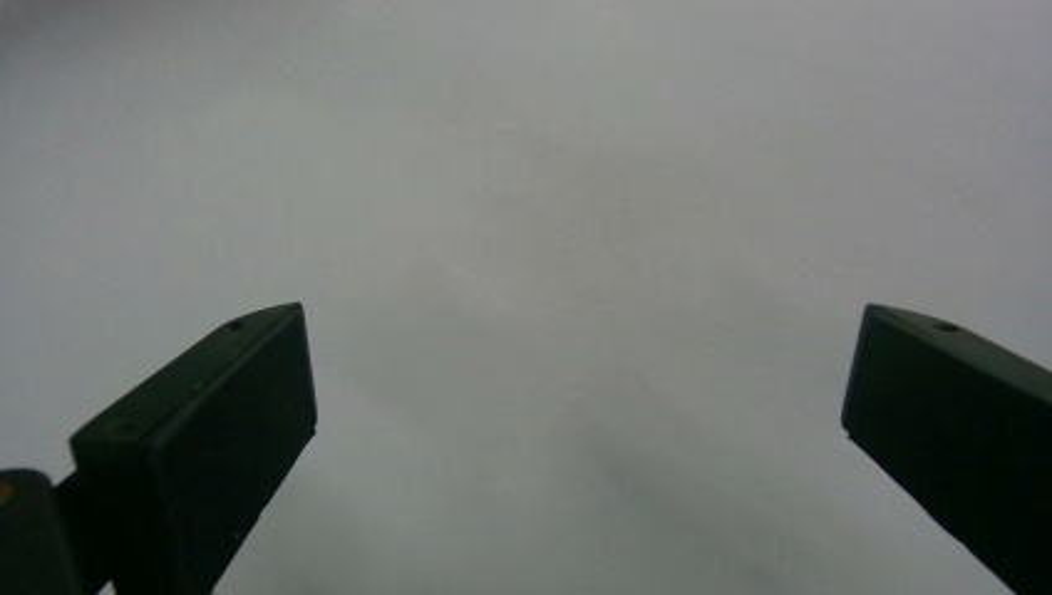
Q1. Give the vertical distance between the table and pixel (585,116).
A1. 0.0 in.

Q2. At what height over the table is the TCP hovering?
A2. 2.2 in.

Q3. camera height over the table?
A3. 6.2 in.

